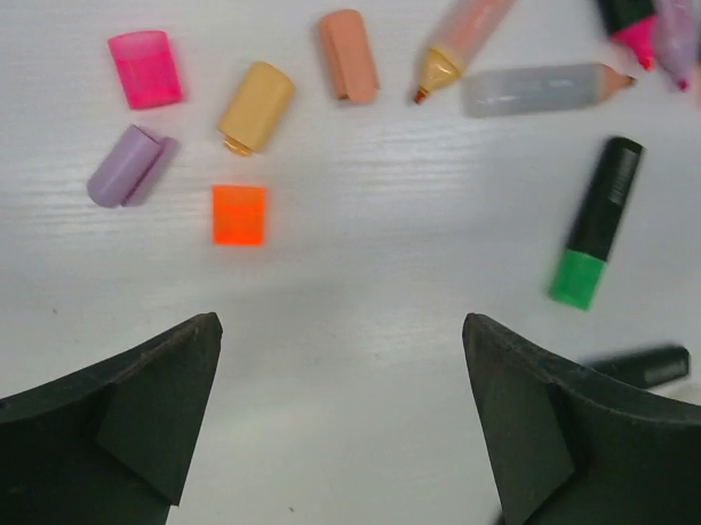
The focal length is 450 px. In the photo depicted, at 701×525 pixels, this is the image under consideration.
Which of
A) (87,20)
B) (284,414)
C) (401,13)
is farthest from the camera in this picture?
(284,414)

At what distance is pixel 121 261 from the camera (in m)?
0.232

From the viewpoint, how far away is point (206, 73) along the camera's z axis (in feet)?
0.744

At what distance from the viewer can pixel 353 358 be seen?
0.859 feet

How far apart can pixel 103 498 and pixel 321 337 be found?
17.6 cm

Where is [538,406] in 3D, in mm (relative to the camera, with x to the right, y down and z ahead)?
(38, 30, 90)

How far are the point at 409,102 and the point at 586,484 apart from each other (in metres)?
0.215

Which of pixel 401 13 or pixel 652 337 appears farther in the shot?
pixel 652 337

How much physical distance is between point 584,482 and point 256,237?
19.0 cm

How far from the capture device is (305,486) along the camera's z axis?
0.879ft

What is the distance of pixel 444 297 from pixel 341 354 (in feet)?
0.228

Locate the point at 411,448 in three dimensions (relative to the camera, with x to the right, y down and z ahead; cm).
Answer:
(3.8, 11.7, 27.6)

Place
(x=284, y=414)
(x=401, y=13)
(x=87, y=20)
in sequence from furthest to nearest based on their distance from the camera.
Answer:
(x=284, y=414) > (x=401, y=13) > (x=87, y=20)

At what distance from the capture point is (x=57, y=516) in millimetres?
72

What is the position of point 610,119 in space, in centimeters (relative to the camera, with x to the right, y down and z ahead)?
(15.7, -8.7, 26.8)

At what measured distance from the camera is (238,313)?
246 mm

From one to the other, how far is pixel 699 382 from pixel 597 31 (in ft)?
0.807

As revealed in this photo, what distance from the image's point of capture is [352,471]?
0.272 metres

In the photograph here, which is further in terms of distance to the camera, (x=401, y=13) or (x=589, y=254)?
(x=589, y=254)

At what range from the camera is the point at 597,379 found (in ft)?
0.287

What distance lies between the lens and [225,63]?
228 mm

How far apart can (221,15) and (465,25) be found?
0.124 m

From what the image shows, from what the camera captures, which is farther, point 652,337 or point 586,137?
point 652,337
